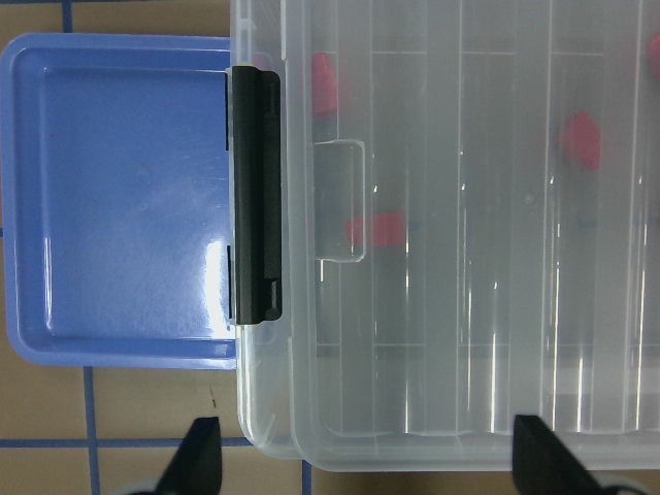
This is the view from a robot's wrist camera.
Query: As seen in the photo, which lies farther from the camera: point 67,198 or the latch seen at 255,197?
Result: I think point 67,198.
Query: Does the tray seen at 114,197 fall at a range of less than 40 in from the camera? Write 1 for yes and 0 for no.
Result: 1
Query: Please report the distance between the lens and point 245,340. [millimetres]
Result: Looks like 342 mm.
